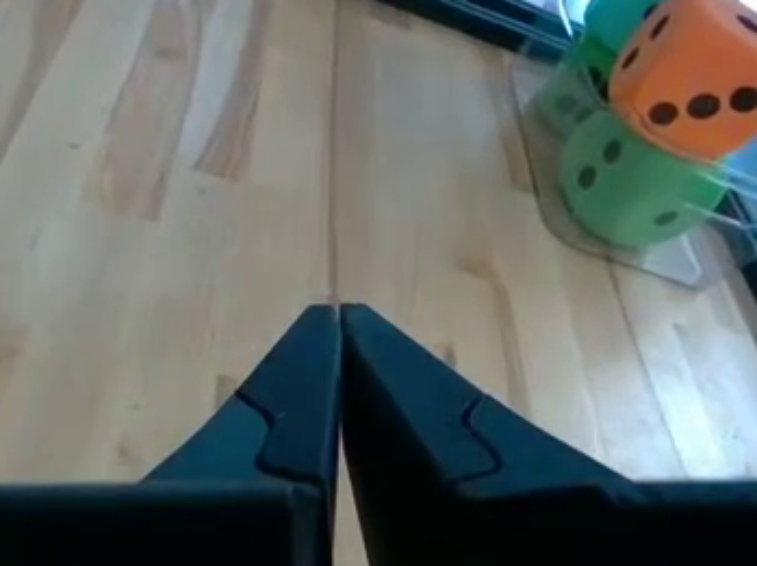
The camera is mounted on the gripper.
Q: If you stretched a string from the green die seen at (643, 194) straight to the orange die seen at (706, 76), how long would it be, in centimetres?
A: About 8.8 cm, straight-line.
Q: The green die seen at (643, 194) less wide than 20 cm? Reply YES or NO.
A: YES
